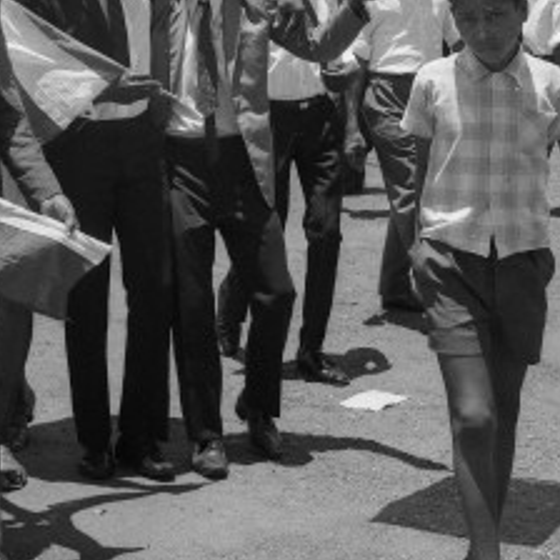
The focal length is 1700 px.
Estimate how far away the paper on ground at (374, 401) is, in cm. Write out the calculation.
Edges: (344, 399), (402, 403)
True span ≈ 22.6 cm
Span in the image = √((402 - 344)² + (403 - 399)²) = 58 px
Depth = focal length · true span / span in the image = 1700 · 22.6 / 58 = 662.4 cm
